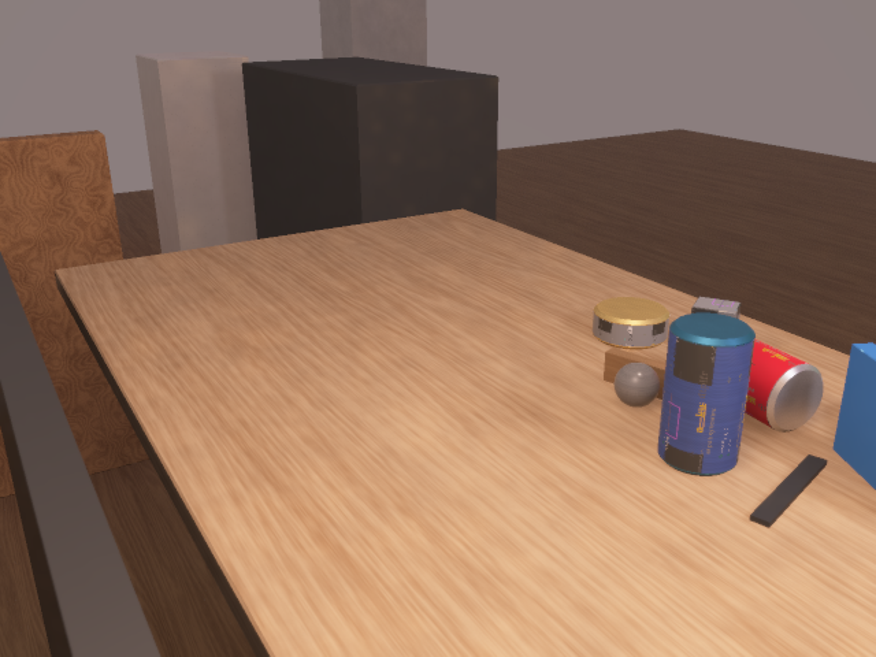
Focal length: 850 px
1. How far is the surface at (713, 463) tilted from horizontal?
~90 deg.
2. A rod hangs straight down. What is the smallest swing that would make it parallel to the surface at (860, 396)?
~0 deg.
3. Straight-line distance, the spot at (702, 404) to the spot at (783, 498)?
~0.094 m.
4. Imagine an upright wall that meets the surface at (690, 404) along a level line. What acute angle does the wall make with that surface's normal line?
~90 deg.
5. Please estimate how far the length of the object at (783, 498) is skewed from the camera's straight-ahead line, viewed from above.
~42 deg.
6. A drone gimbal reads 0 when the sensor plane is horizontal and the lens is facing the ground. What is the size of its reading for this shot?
~68 deg.
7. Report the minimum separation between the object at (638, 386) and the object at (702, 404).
~0.052 m.
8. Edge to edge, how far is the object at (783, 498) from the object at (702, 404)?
~0.039 m.
